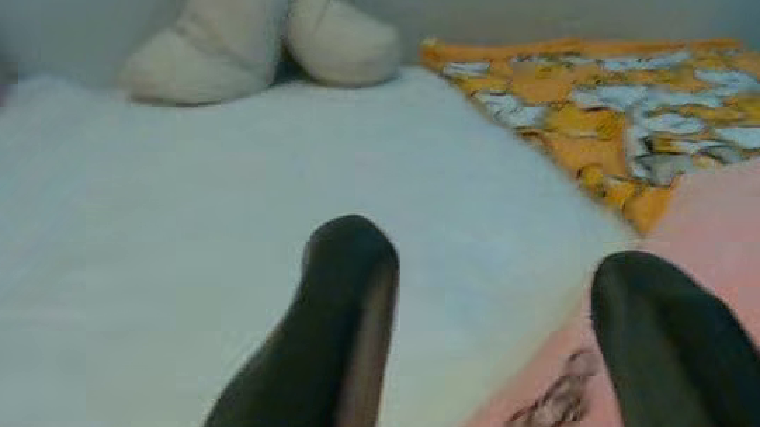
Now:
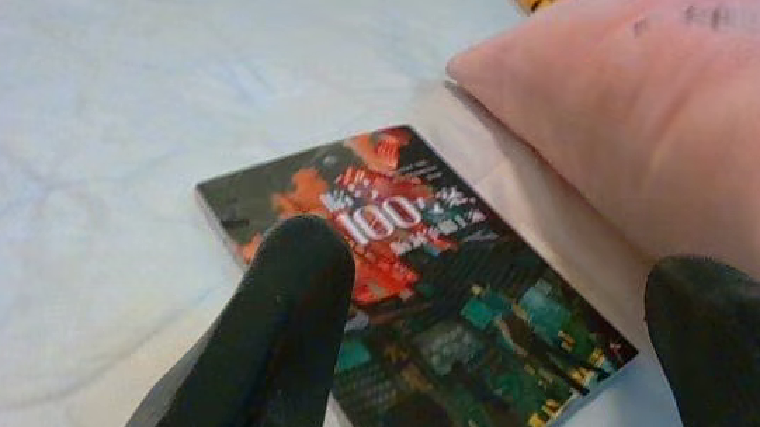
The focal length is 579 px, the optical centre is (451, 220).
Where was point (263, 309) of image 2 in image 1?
on the gripper
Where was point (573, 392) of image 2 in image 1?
out of view
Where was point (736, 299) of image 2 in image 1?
on the gripper
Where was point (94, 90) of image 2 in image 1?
out of view
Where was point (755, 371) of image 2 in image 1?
on the gripper
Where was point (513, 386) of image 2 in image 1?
out of view
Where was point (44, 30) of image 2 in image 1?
[73, 375]
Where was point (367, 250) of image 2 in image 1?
out of view
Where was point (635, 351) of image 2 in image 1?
out of view
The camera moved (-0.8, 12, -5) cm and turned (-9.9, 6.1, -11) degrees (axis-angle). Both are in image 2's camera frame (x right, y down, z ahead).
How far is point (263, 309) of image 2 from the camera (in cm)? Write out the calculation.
In image 1: it moves with the camera, so can't triangulate
Depth by eye ~ 7.2 cm
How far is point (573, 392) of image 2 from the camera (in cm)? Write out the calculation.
In image 1: out of view, so can't triangulate
Depth by eye ~ 25.6 cm
